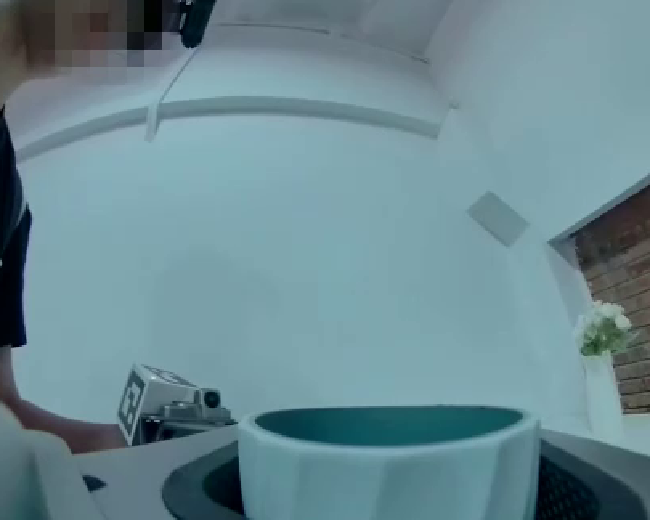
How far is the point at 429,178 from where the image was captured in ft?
2.82

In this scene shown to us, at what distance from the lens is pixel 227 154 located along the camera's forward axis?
801mm

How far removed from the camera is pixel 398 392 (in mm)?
519

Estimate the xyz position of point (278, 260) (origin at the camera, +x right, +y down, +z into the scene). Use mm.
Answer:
(-121, 1, 652)

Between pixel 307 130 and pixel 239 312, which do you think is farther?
pixel 307 130

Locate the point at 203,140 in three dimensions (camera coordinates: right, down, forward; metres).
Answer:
(-0.434, -0.413, 0.822)

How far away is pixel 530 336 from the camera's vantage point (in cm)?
60.4

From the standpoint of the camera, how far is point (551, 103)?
0.55 meters

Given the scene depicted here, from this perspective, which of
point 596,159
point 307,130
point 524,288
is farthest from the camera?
point 307,130

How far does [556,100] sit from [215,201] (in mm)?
1150

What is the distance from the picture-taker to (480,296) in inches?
25.86

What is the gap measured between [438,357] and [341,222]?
47.8 cm

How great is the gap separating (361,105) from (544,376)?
1.26 m

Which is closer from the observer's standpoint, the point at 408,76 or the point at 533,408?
the point at 533,408

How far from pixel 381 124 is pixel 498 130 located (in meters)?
0.50

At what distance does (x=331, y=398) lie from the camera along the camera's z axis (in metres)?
0.51

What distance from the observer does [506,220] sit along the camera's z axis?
2.295 ft
